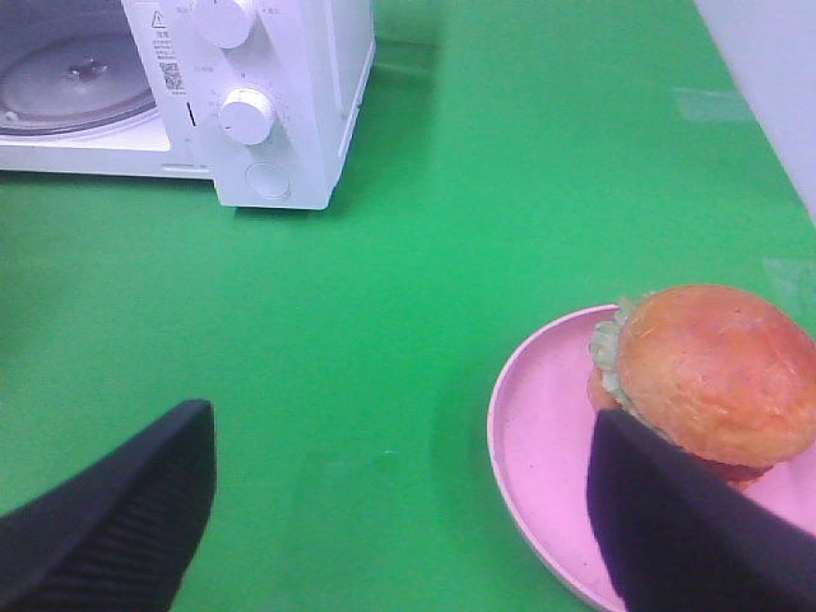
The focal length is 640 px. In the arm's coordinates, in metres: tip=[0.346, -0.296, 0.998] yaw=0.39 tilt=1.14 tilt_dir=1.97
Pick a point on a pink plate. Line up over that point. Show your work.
Pink plate: pixel (537, 434)
Going straight down, the gripper lands: below the image
Gap right in the image ≈ 0.081 m
Gap up in the image ≈ 0.142 m
Image right, in the arm's axes = (cos(yaw), sin(yaw)) = (cos(0.39), sin(0.39)) = (0.925, 0.380)
Image up, in the arm's axes = (-sin(yaw), cos(yaw)) = (-0.380, 0.925)
Move = gap right * image right + gap up * image up = 0.081 * (0.925, 0.380) + 0.142 * (-0.380, 0.925) = (0.021, 0.162) m
New position = tip + move = (0.346, -0.296) + (0.021, 0.162) = (0.367, -0.134) m
Distance to move = sqrt(0.021^2 + 0.162^2) = 0.163 m
Lined up before the move (within 0.02 m)? 0.163 >= 0.02, so no
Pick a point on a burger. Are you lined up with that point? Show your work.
Burger: pixel (714, 370)
Going straight down, the gripper lands: below the image
Gap right in the image ≈ 0.138 m
Gap up in the image ≈ 0.108 m
Image right, in the arm's axes = (cos(yaw), sin(yaw)) = (cos(0.39), sin(0.39)) = (0.925, 0.380)
Image up, in the arm's axes = (-sin(yaw), cos(yaw)) = (-0.380, 0.925)
Move = gap right * image right + gap up * image up = 0.138 * (0.925, 0.380) + 0.108 * (-0.380, 0.925) = (0.087, 0.152) m
New position = tip + move = (0.346, -0.296) + (0.087, 0.152) = (0.433, -0.144) m
Distance to move = sqrt(0.087^2 + 0.152^2) = 0.175 m
Lined up (within 0.02 m)? 0.175 >= 0.02, so no
